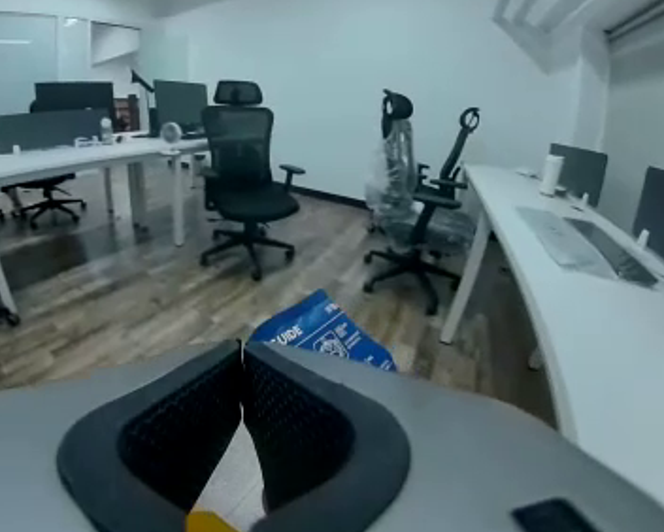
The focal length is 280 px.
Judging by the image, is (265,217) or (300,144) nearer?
(265,217)

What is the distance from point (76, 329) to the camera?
1023 millimetres

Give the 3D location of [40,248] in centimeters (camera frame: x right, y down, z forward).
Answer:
(-210.4, -2.2, 141.5)

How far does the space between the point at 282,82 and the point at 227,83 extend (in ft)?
5.162

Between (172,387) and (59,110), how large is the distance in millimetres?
2273

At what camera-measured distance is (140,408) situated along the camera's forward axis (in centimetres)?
6.0

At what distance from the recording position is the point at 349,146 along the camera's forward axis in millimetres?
2961

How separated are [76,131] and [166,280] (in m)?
1.167

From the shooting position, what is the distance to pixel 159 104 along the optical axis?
5.312 feet

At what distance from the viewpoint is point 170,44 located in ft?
10.003

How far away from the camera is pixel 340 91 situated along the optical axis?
8.968 feet

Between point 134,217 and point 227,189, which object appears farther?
point 134,217

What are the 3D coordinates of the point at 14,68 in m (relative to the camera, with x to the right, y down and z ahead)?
(-3.689, -2.265, 1.484)

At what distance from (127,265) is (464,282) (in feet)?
6.343

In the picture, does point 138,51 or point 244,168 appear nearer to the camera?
point 244,168

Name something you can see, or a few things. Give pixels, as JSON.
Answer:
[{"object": "blue crinkled wrapper", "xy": [321, 332]}]

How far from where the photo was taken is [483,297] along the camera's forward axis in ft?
6.475

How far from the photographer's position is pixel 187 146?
1.607 meters
